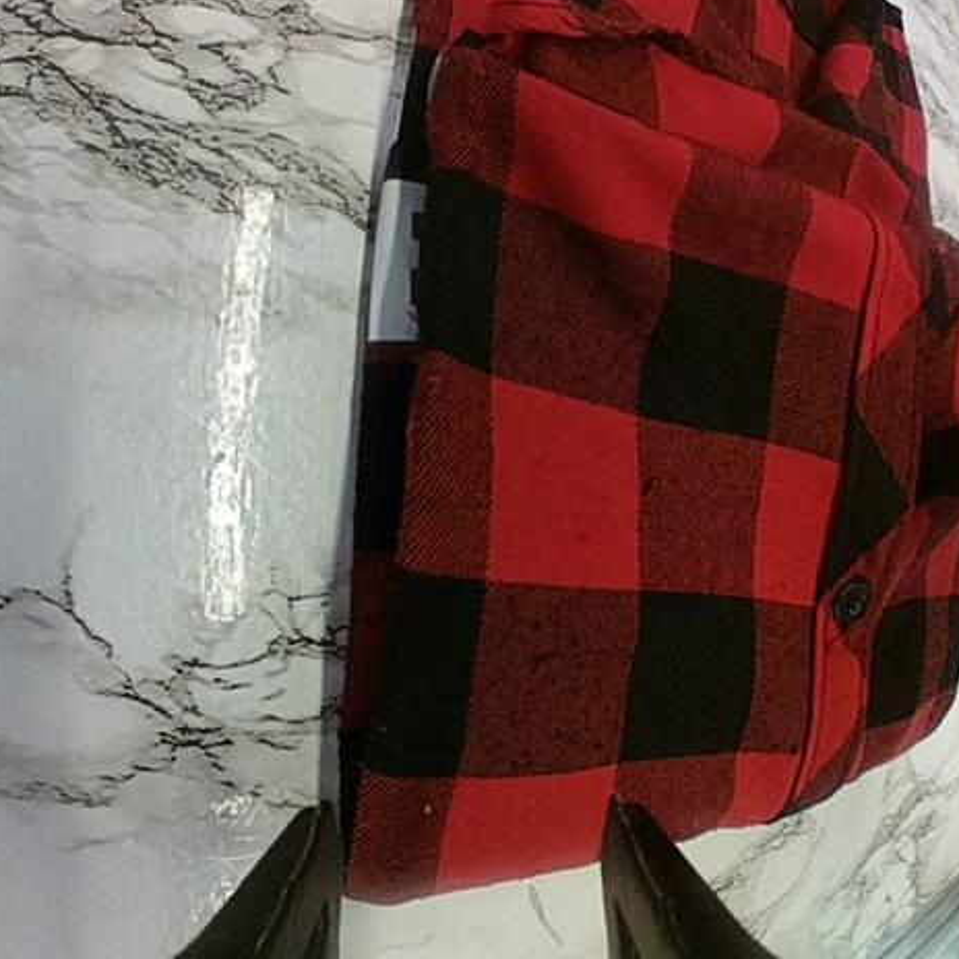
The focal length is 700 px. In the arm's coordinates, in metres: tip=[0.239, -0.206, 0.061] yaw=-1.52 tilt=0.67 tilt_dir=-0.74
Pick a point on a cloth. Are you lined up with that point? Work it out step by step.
Cloth: at (674, 526)
Going straight down, the gripper lands at: (385, 767)
Offset right in the image ≈ 0.070 m
Offset up in the image ≈ 0.042 m
Image right, in the arm's axes = (cos(yaw), sin(yaw)) = (cos(-1.52), sin(-1.52)) = (0.051, -0.999)
Image up, in the arm's axes = (-sin(yaw), cos(yaw)) = (0.999, 0.051)
Move = offset right × image right + offset up × image up = 0.070 × (0.051, -0.999) + 0.042 × (0.999, 0.051) = (0.046, -0.068) m
Goal = tip + move = (0.239, -0.206) + (0.046, -0.068) = (0.285, -0.274) m
Length of the move = √(0.046² + (-0.068)²) = 0.082 m
Lined up (within 0.02 m)? 0.082 ≥ 0.02, so no
